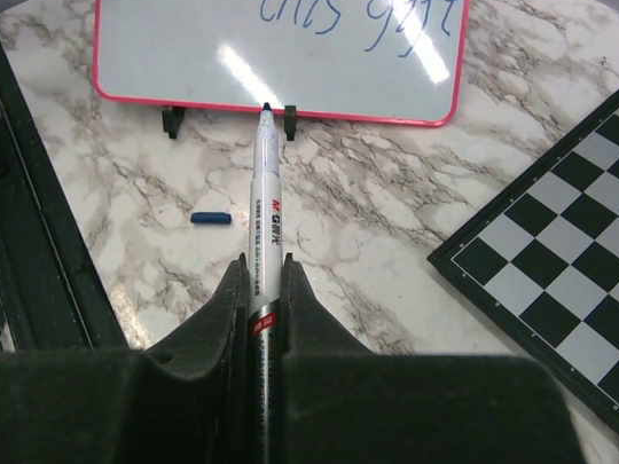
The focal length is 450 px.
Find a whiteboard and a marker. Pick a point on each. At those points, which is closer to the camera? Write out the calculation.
Whiteboard: at (337, 28), depth ≈ 49.0 cm
Marker: at (266, 235), depth ≈ 13.3 cm
Comparison: 13.3 < 49.0
Closer to the camera: marker
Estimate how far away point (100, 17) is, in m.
0.507
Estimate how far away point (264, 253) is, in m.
0.130
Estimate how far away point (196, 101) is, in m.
0.514
